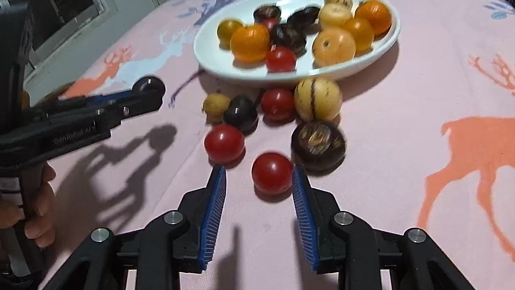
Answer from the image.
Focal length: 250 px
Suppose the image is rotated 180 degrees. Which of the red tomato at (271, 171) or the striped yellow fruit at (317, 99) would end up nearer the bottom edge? The striped yellow fruit.
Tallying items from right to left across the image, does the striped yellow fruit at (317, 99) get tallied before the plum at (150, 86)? Yes.
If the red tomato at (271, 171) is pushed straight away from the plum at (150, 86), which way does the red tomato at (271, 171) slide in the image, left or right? Right.
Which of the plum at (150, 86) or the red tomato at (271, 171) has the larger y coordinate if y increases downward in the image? The red tomato.
